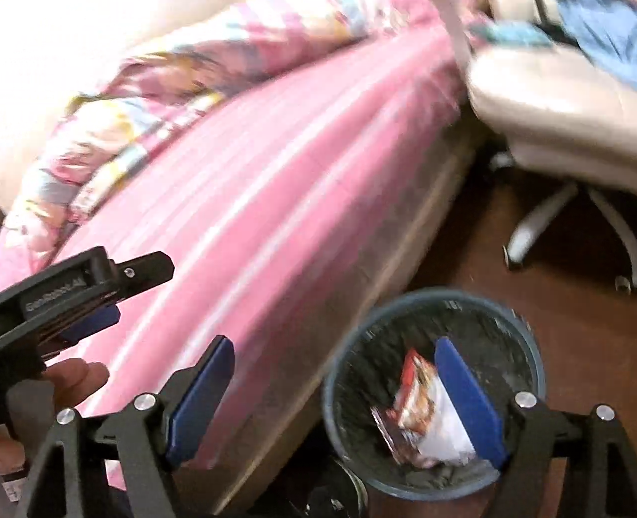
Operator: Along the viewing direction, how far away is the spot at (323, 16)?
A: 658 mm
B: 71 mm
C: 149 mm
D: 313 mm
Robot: A
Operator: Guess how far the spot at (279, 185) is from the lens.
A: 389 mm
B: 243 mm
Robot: A
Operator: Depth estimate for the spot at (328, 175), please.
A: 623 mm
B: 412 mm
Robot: B
